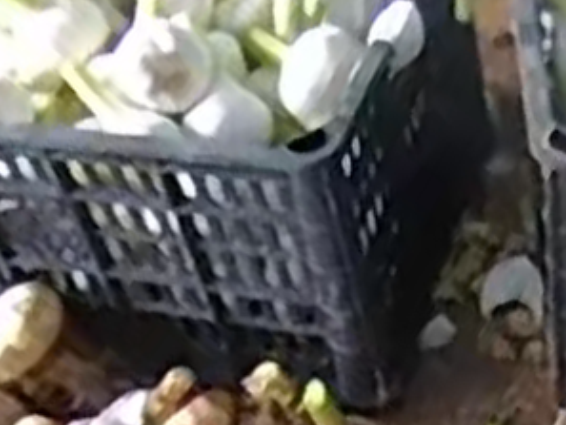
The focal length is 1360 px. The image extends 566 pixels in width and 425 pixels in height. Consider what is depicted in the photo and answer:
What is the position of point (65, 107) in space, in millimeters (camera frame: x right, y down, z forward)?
(-138, -69, 922)

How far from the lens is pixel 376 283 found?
2.858ft

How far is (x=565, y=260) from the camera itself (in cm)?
76.4

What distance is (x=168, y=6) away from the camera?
0.917 metres

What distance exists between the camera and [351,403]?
89.1 cm

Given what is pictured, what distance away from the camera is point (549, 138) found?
0.715 m

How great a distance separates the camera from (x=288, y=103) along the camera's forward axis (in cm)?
89.7

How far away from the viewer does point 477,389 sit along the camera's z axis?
2.933ft

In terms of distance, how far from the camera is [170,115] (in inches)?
34.62

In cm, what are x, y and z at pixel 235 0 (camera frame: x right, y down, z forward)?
(-3.2, -14.8, 96.8)

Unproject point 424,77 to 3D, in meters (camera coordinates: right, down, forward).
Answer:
(0.095, -0.092, 0.925)

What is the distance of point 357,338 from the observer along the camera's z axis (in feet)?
2.807
